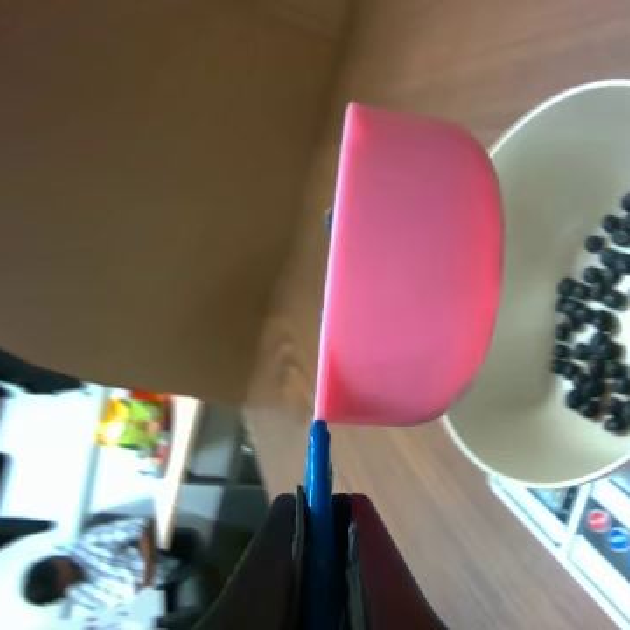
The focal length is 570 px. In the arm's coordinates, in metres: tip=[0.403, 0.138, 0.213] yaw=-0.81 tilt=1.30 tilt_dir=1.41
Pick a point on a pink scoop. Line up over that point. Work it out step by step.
Pink scoop: pixel (413, 265)
Spot straight below the gripper: right of the image
Offset right in the image: about 0.020 m (as if seen from straight overhead; perspective puts the point's pixel left of the landing spot)
Offset up in the image: about 0.041 m
Image right, in the arm's axes = (cos(yaw), sin(yaw)) = (cos(-0.81), sin(-0.81)) = (0.689, -0.724)
Image up, in the arm's axes = (-sin(yaw), cos(yaw)) = (0.724, 0.689)
Move = offset right * image right + offset up * image up = 0.020 * (0.689, -0.724) + 0.041 * (0.724, 0.689) = (0.043, 0.014) m
Goal = tip + move = (0.403, 0.138) + (0.043, 0.014) = (0.446, 0.152) m
Length of the move = sqrt(0.043^2 + 0.014^2) = 0.045 m
Lined up before the move (within 0.02 m)? 0.045 >= 0.02, so no
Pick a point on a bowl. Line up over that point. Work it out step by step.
Bowl: pixel (613, 139)
Spot straight below the gripper: right of the image
Offset right in the image: about -0.034 m
Offset up in the image: about 0.175 m
Image right, in the arm's axes = (cos(yaw), sin(yaw)) = (cos(-0.81), sin(-0.81)) = (0.689, -0.724)
Image up, in the arm's axes = (-sin(yaw), cos(yaw)) = (0.724, 0.689)
Move = offset right * image right + offset up * image up = -0.034 * (0.689, -0.724) + 0.175 * (0.724, 0.689) = (0.103, 0.145) m
Goal = tip + move = (0.403, 0.138) + (0.103, 0.145) = (0.506, 0.283) m
Length of the move = sqrt(0.103^2 + 0.145^2) = 0.178 m
Lined up before the move (within 0.02 m)? 0.178 >= 0.02, so no
